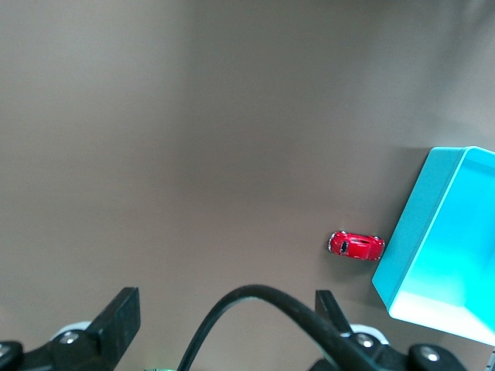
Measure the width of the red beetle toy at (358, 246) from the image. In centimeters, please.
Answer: ~4.2cm
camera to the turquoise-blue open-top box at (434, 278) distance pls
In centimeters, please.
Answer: ~58.6cm
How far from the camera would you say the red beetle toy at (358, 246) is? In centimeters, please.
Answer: ~53.6cm
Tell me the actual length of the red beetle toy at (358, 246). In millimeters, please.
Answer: ~99mm
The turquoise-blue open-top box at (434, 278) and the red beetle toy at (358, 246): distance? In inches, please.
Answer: ~7.5in
